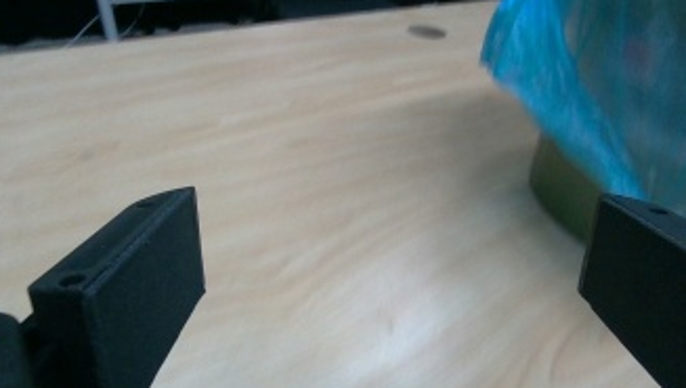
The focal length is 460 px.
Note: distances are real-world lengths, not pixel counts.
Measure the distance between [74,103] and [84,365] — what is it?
35.5cm

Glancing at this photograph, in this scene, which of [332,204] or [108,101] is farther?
[108,101]

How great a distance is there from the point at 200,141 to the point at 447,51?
321mm

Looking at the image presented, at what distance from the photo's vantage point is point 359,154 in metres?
0.335

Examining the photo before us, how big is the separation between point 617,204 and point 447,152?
26.2cm

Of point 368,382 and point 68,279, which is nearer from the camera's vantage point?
point 68,279

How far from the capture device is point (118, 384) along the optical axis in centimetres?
6.7

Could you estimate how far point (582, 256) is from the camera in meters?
0.267

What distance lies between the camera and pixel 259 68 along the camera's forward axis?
442mm

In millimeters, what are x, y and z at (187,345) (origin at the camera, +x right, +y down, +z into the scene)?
(-68, 67, 201)

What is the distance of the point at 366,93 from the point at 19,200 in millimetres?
275

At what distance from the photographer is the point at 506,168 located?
0.336 meters

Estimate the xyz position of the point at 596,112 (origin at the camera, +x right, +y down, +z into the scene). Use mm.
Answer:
(117, -38, 207)

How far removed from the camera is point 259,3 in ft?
3.760

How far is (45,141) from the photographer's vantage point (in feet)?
1.032

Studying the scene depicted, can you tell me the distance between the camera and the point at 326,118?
0.373 meters

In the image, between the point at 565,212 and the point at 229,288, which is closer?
the point at 229,288

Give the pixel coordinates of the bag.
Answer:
(661,82)
